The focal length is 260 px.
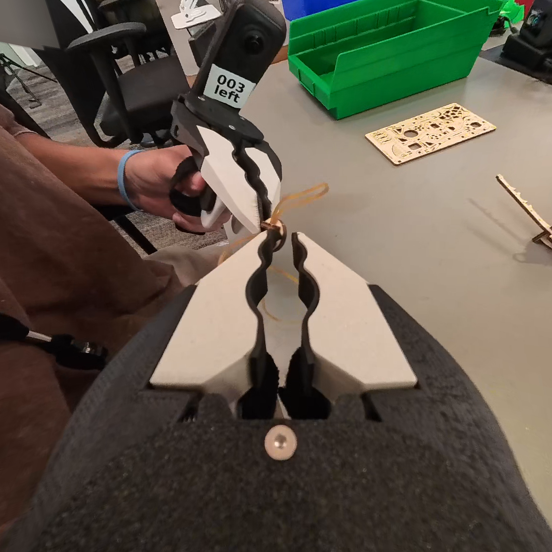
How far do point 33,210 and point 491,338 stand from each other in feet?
1.317

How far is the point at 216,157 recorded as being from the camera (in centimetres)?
17.4

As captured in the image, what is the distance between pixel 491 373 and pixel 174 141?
1483 millimetres

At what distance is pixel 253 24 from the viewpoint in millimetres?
182

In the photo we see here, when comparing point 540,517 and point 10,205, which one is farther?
point 10,205

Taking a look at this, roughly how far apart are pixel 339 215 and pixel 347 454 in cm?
31.7

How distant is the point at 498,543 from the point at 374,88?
20.99 inches

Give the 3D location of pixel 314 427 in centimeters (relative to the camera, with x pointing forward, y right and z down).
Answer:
(5.3, 0.8, 3.0)

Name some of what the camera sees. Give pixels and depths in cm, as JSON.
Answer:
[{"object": "green bin", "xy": [378, 50], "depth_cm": 36.5}]

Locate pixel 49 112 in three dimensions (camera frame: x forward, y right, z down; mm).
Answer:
(2458, -2109, -1544)

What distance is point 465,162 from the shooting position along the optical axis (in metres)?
0.344

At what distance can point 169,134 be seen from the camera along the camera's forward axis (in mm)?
1554

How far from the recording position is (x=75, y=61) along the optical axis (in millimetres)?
921

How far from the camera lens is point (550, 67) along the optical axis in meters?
0.380

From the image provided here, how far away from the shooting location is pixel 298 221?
0.344m

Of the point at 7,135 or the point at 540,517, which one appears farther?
the point at 7,135

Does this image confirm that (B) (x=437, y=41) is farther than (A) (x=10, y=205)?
Yes

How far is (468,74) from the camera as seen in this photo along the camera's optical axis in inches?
17.90
